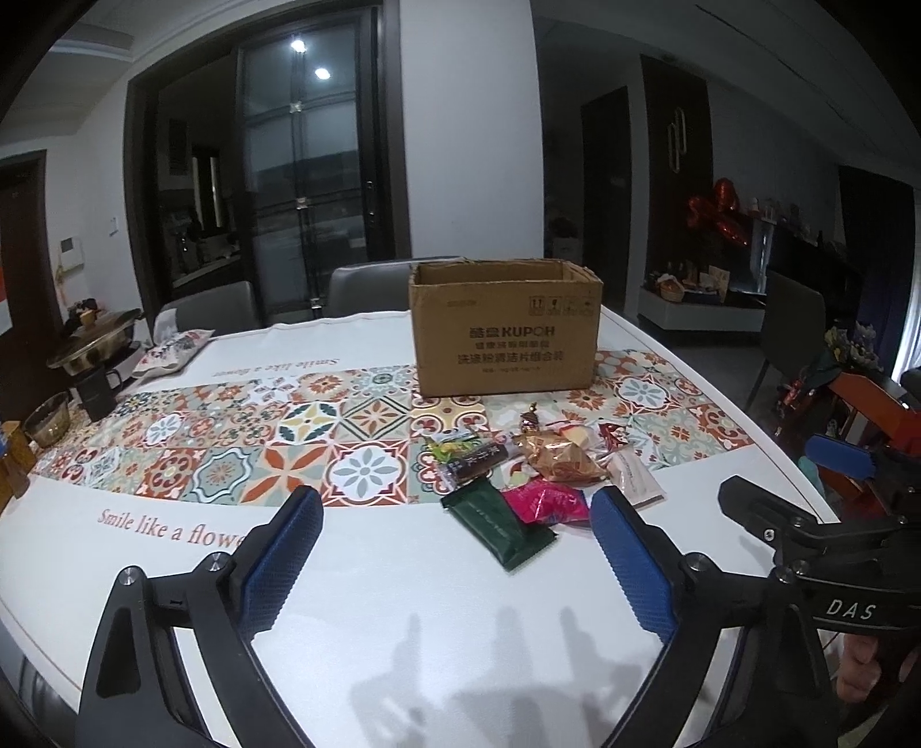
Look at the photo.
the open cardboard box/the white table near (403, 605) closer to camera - The white table.
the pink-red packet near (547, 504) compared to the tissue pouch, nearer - The pink-red packet.
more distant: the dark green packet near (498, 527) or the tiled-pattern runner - The tiled-pattern runner.
